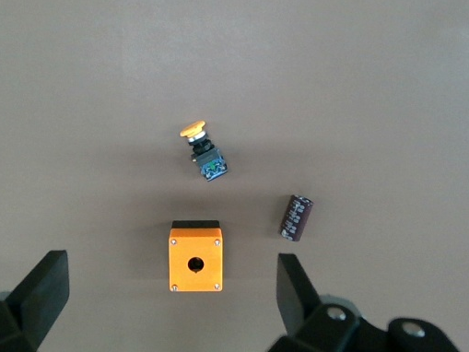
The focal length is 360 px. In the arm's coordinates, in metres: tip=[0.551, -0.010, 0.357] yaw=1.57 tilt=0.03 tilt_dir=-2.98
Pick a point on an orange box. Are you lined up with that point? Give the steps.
Orange box: pixel (195, 241)
Where the gripper would land: (191, 150)
Offset right in the picture ≈ 0.006 m
Offset up in the picture ≈ -0.116 m
Picture right, in the arm's axes = (cos(yaw), sin(yaw)) = (cos(1.57), sin(1.57)) = (0.001, 1.000)
Picture up, in the arm's axes = (-sin(yaw), cos(yaw)) = (-1.000, 0.001)
Move = offset right × picture right + offset up × picture up = 0.006 × (0.001, 1.000) + (-0.116) × (-1.000, 0.001) = (0.116, 0.006) m
Goal = tip + move = (0.551, -0.010) + (0.116, 0.006) = (0.667, -0.004) m
Distance to move = √(0.116² + 0.006²) = 0.116 m
Lined up (within 0.02 m)? 0.116 ≥ 0.02, so no
